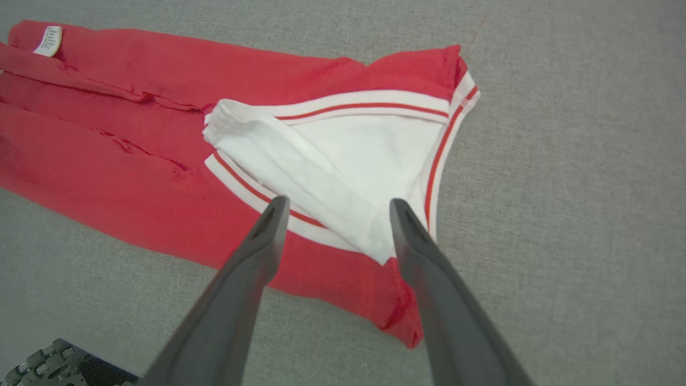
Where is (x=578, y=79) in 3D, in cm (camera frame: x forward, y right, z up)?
(18.0, 17.0, 7.9)

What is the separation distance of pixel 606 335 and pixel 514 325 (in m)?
0.06

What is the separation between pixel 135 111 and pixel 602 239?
0.34 metres

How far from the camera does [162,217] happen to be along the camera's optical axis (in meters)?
0.18

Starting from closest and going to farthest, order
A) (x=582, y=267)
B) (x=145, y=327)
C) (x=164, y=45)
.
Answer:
1. (x=582, y=267)
2. (x=145, y=327)
3. (x=164, y=45)

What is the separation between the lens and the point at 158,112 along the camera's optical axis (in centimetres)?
20.1

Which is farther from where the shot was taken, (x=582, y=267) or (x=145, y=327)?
(x=145, y=327)

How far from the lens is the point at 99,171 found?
0.19m

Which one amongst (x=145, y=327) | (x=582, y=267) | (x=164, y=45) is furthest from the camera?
(x=164, y=45)

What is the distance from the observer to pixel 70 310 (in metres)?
0.19

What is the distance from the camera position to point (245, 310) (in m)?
0.07

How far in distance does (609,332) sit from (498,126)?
0.465 ft

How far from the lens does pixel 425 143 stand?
6.31 inches

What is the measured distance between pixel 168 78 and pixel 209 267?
14.5 cm

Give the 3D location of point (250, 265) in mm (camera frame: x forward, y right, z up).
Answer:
(74, -26, -21)

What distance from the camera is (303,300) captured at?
16.8 cm

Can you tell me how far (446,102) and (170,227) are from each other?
19.8cm

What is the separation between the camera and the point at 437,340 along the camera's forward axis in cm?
6.4

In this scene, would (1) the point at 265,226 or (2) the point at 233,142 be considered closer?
(1) the point at 265,226

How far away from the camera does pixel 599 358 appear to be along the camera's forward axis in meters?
0.14

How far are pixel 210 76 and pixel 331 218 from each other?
0.14m

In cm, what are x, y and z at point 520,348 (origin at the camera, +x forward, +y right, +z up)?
(15.0, 10.6, -9.4)
